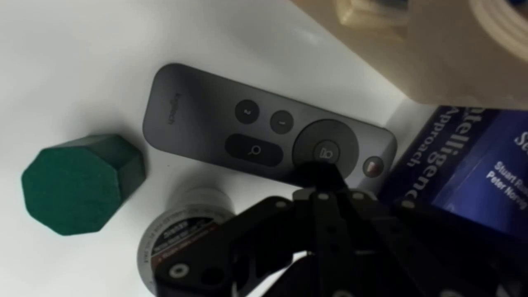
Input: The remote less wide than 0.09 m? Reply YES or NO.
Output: YES
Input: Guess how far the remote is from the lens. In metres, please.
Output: 0.168 m
